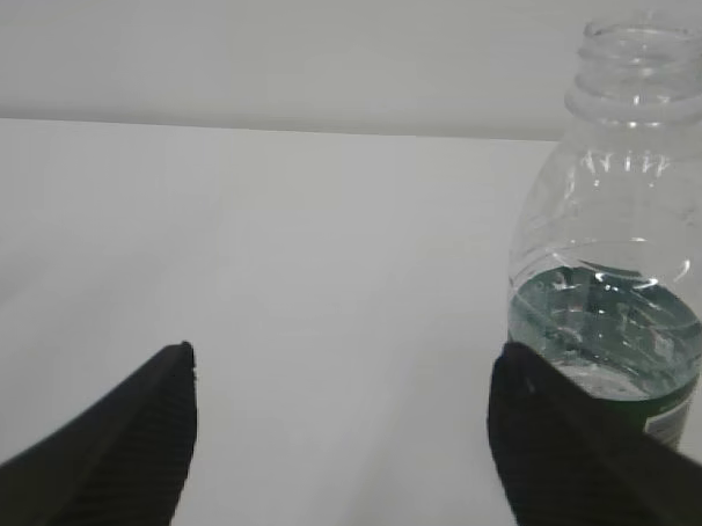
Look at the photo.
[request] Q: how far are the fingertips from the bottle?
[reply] Approximately 88 millimeters.
